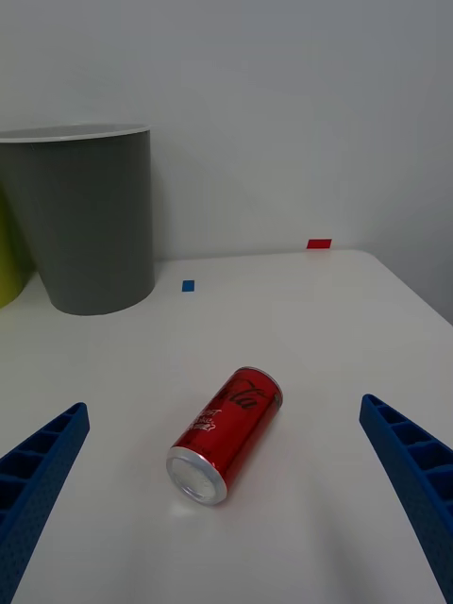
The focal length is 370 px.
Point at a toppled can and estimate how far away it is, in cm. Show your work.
Position in the image: (227, 433)
Edges: (186, 493), (259, 370)
Apparent size = √((259 − 186)² + (493 − 370)²) = 143 px
Real size ≈ 11.5 cm
Depth = focal length × real size ÷ apparent size = 370 × 11.5 ÷ 143 = 29.8 cm
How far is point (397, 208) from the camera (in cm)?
66.1
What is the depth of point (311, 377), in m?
0.395
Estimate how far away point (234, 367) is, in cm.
41.2
